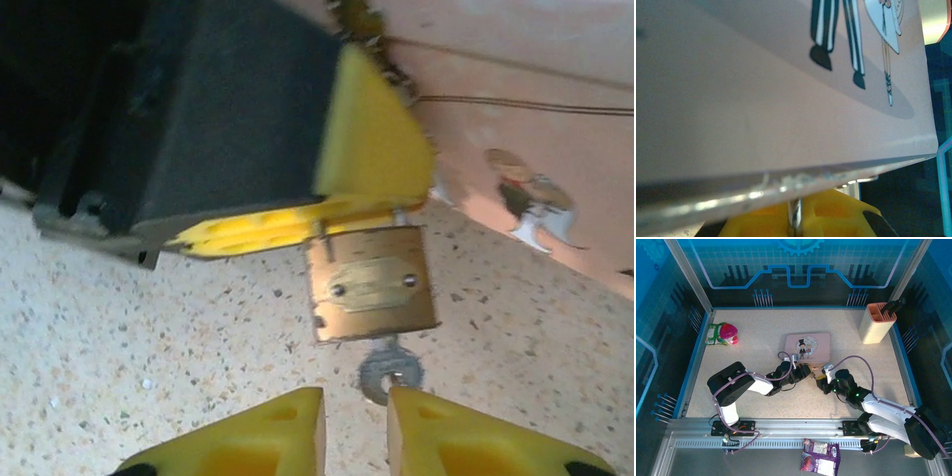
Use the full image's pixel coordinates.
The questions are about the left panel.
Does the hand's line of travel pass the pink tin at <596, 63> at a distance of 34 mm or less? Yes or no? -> no
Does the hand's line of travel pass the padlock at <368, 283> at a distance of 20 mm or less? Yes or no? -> yes
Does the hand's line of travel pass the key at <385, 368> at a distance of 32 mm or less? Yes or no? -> yes
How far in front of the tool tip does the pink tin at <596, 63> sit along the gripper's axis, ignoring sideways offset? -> 21 mm
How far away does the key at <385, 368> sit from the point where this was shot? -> 120 mm
